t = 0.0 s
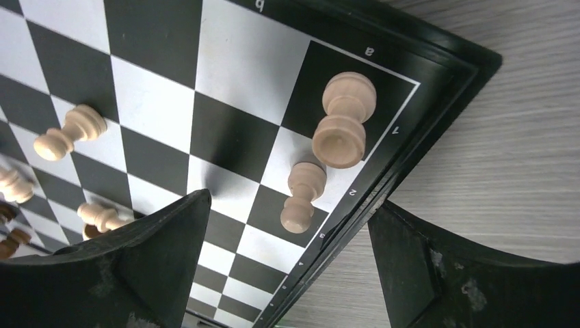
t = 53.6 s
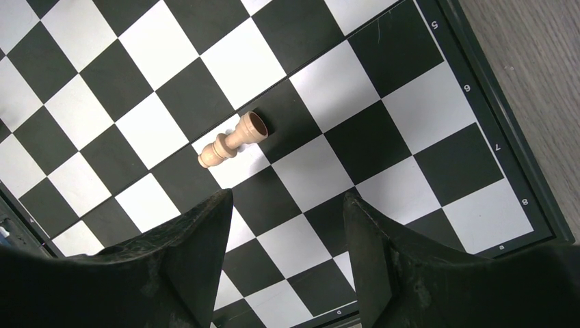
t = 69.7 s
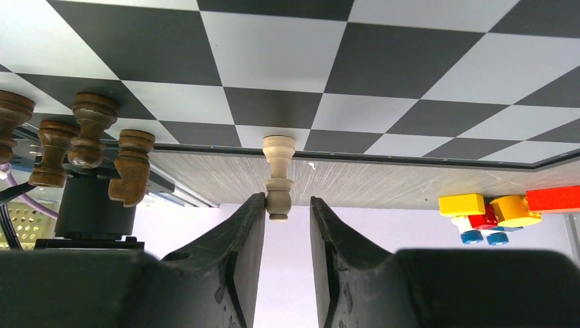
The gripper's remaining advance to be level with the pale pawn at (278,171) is 9 millimeters.
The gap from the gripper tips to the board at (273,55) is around 80 millimeters.
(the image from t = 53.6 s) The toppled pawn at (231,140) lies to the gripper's left.
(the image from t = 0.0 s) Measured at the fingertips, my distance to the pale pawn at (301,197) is 32 millimeters.
